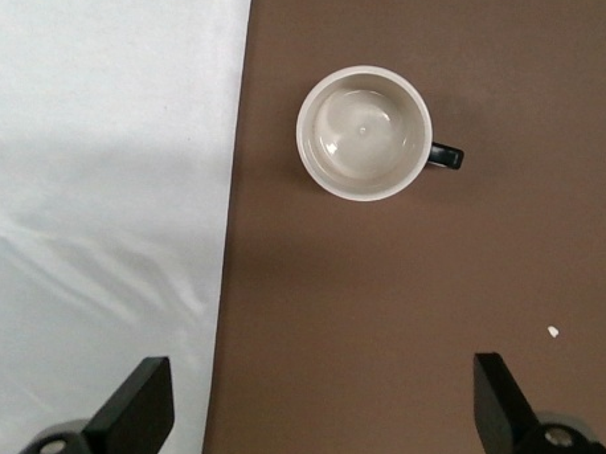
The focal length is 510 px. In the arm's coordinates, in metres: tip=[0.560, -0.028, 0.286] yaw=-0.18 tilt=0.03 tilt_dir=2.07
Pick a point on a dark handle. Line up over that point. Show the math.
Dark handle: pixel (446, 156)
Spot straight below the gripper: (348, 211)
Offset right in the picture: about 0.076 m
Offset up in the picture: about 0.051 m
Picture right, in the arm's axes = (cos(yaw), sin(yaw)) = (cos(-0.18), sin(-0.18)) = (0.984, -0.179)
Picture up, in the arm's axes = (-sin(yaw), cos(yaw)) = (0.179, 0.984)
Move = offset right * picture right + offset up * picture up = 0.076 * (0.984, -0.179) + 0.051 * (0.179, 0.984) = (0.084, 0.037) m
Target = tip + move = (0.560, -0.028) + (0.084, 0.037) = (0.644, 0.009) m
Length of the move = sqrt(0.084^2 + 0.037^2) = 0.092 m
Lined up before the move (within 0.02 m)? 0.092 >= 0.02, so no
